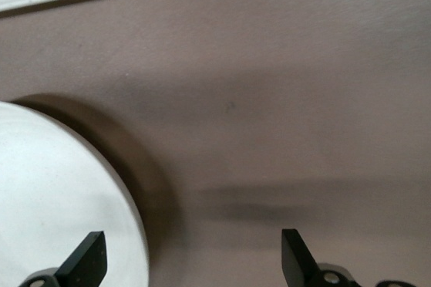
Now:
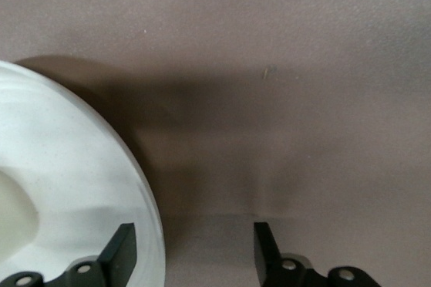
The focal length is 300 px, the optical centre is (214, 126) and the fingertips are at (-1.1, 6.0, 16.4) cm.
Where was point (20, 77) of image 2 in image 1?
[16, 112]
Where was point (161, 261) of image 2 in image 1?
[146, 263]
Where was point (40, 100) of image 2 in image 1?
[40, 129]
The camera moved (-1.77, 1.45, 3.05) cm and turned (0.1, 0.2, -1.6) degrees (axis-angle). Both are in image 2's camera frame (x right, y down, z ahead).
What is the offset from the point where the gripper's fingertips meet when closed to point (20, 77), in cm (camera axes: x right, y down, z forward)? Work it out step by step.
Same point in image 1: (16, 112)
Lens distortion: small
With the camera's turn undone = (16, 112) rotated by (-0.1, -0.2, 1.6) degrees = (15, 107)
Shift in y = 107 - 77 = 30 px
Pixels from centre = 107 - 126 = -19 px
Depth = (focal length × move down - pixels from centre × move ahead) / shift = (300 × 1.45 - (-19) × 3.05) / 30 = (435 - (-57.95)) / 30 = 492.95 / 30 = 16.4 cm
Right of the camera = (x - centre x) × depth / focal length = (20 - 214) × 16.4 / 300 = -10.6 cm
Down from the camera = (y - centre y) × depth / focal length = (77 - 126) × 16.4 / 300 = -2.7 cm
From the fingertips = (right, down, depth) - fingertips = (-10.6, -2.7, 16.4) - (-1.1, 6.0, 16.4) = (-9.5, -8.7, 0.0) cm
Between the fingers? no
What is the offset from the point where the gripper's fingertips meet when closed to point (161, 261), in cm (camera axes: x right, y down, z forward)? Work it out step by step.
Same point in image 1: (146, 263)
Lens distortion: small
With the camera's turn undone = (146, 263) rotated by (-0.1, -0.2, 1.6) degrees = (141, 262)
Shift in x = 141 - 161 = -20 px
Pixels from centre = 141 - 214 = -73 px
Depth = (focal length × move right - pixels from centre × move ahead) / shift = (300 × (-1.77) - (-73) × 3.05) / (-20) = (-531 - (-222.65)) / (-20) = -308.35 / (-20) = 15.4 cm
Right of the camera = (x - centre x) × depth / focal length = (161 - 214) × 15.4 / 300 = -2.7 cm
Down from the camera = (y - centre y) × depth / focal length = (261 - 126) × 15.4 / 300 = 6.9 cm
From the fingertips = (right, down, depth) - fingertips = (-2.7, 6.9, 15.4) - (-1.1, 6.0, 16.4) = (-1.6, 0.9, -1.0) cm
Between the fingers? yes
